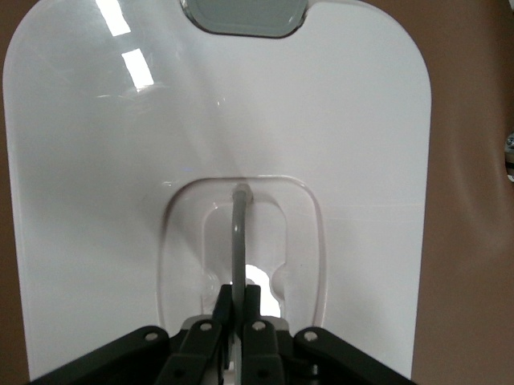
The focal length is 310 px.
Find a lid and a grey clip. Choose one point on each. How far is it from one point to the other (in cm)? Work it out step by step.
Lid: at (104, 160), depth ~ 16.5 cm
Grey clip: at (243, 17), depth ~ 15.5 cm
Difference across the image ~ 10.3 cm
Depth difference = 16.5 - 15.5 = 1.0 cm
Total distance = sqrt(difference across the image**2 + depth difference**2) = sqrt(10.3**2 + 1.0**2) = 10.3 cm
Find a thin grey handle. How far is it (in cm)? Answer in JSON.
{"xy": [237, 240], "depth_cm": 15.7}
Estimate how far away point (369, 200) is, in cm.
18.6
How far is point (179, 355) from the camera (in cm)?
9.4
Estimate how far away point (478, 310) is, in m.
0.540
